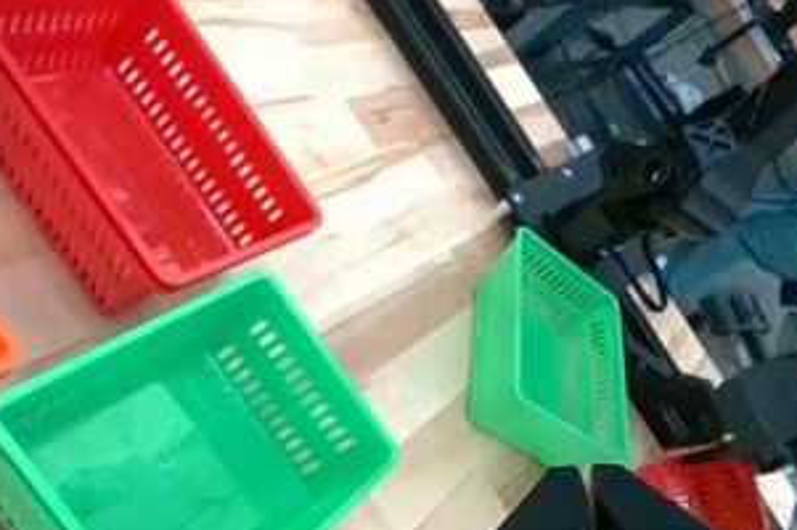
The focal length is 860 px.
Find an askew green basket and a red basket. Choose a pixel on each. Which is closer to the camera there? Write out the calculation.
Askew green basket: pixel (189, 449), depth ≈ 40.8 cm
Red basket: pixel (93, 96), depth ≈ 45.3 cm
Compare the depths: 40.8 < 45.3
Closer to the camera: askew green basket
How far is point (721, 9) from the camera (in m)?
1.819
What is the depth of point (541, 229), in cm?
72.1
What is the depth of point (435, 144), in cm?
69.7
